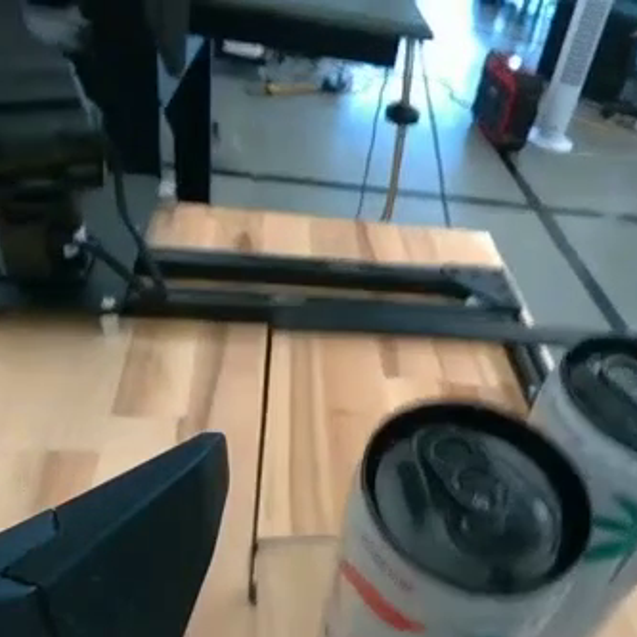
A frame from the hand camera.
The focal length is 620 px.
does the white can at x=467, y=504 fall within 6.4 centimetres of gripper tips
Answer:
yes
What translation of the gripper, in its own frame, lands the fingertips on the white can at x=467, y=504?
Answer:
right 0.7 centimetres, then down 2.6 centimetres, then forward 2.3 centimetres
